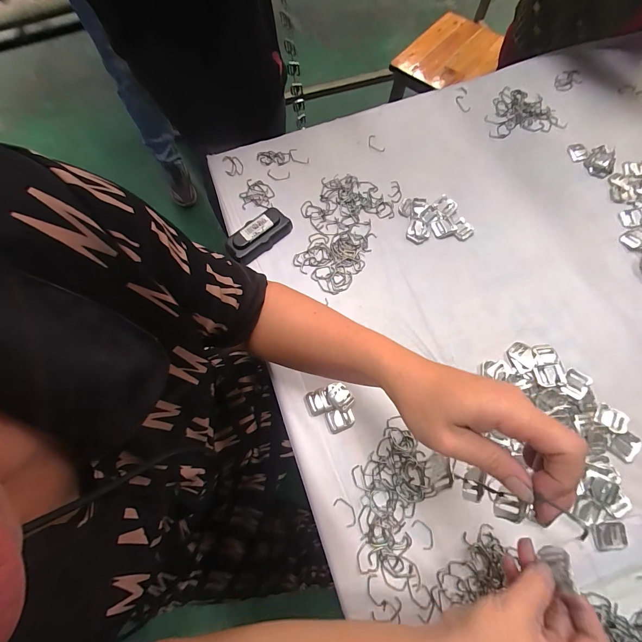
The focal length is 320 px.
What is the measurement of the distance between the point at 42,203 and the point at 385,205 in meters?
0.462

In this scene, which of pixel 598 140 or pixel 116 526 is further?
pixel 598 140

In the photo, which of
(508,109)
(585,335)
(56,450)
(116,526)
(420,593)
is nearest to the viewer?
(56,450)

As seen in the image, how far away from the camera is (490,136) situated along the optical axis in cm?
58.8

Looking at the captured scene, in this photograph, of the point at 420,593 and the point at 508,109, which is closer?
the point at 420,593

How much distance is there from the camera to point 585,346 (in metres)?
0.445

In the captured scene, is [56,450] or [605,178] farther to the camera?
[605,178]

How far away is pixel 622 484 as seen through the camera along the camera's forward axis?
1.284 ft

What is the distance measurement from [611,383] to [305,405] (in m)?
0.413

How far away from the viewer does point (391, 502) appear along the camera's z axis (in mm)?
385

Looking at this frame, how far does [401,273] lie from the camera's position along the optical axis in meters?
0.485

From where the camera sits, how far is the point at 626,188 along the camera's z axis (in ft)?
1.758

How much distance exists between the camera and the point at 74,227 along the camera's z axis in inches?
6.83

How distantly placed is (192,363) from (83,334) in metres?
0.101

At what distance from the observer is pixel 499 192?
1.766ft

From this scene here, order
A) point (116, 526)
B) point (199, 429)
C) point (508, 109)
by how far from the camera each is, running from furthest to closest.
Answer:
point (508, 109) > point (199, 429) > point (116, 526)

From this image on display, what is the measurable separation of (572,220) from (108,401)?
2.196 feet

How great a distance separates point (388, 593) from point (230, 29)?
0.845 metres

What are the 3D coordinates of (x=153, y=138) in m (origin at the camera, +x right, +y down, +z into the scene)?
(-0.723, -0.789, 1.372)

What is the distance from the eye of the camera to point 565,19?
2.047 ft

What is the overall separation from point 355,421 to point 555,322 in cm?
32.1

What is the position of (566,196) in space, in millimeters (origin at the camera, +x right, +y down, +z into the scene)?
(418, -211, 541)

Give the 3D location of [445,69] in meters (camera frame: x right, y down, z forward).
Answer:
(0.365, -0.738, 0.932)
